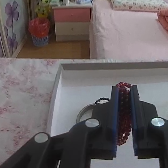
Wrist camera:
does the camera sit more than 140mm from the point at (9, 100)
Yes.

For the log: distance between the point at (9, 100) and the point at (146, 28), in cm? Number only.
126.5

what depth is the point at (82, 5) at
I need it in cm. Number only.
170.4

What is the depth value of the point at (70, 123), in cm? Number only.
24.1

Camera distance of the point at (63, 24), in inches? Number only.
72.9

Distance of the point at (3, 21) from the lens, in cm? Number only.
139.4

